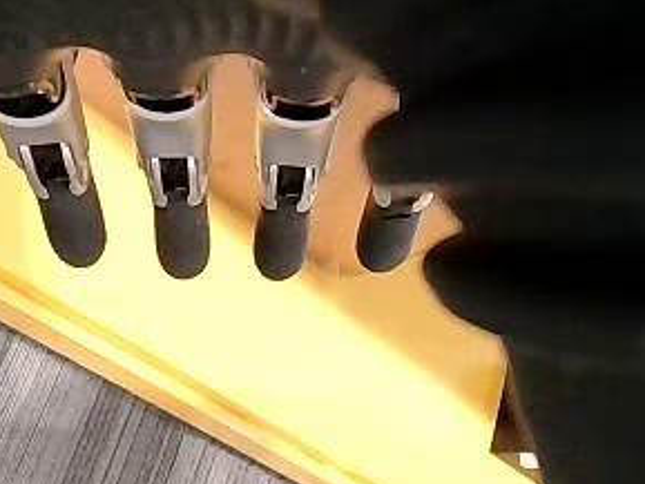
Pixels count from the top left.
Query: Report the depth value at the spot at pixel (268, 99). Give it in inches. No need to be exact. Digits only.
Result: 5
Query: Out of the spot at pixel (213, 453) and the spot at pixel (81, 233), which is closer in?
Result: spot at pixel (81, 233)
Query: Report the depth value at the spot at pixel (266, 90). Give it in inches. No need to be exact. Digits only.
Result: 4
